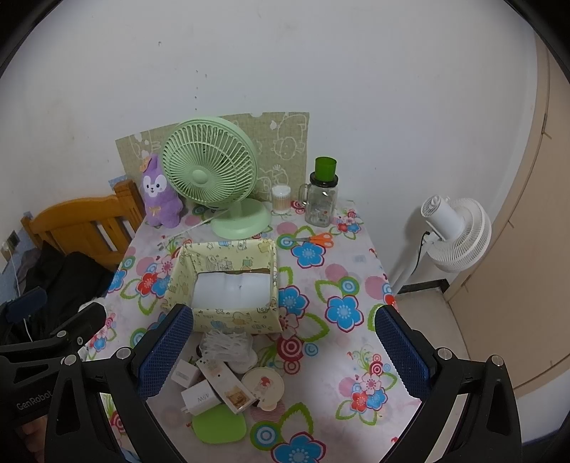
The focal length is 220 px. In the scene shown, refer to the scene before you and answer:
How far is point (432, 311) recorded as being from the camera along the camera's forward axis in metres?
1.15

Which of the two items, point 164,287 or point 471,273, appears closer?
point 164,287

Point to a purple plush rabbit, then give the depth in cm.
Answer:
[159, 194], 54.8 cm

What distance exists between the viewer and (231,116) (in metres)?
0.51

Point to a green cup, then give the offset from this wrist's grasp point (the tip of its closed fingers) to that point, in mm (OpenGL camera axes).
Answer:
[325,170], offset (99, 210, -363)

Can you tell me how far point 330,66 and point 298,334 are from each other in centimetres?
63.6

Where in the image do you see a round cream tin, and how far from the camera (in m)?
(264,386), 0.312 m

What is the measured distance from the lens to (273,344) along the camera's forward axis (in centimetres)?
37.7

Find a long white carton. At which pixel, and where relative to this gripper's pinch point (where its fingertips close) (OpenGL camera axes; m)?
[224, 385], offset (-0.097, -0.195, -0.166)

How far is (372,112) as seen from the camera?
509 mm

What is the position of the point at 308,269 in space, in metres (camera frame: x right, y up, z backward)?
(0.057, -0.060, -0.502)

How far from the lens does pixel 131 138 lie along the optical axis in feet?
1.63

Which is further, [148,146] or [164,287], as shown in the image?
[148,146]

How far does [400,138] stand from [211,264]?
0.65 meters

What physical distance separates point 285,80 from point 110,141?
0.57 metres

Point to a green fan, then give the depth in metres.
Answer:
[210, 167], 0.381 metres

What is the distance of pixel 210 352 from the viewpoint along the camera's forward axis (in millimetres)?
334

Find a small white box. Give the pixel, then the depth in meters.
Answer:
(185,374), 0.308 meters

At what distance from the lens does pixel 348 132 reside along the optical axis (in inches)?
21.92

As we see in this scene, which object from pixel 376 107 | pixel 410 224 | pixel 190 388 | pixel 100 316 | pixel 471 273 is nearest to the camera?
pixel 100 316

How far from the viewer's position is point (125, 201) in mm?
591

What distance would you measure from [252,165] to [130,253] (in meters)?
0.45

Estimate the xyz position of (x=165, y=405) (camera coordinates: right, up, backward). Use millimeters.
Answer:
(-215, -294, -273)
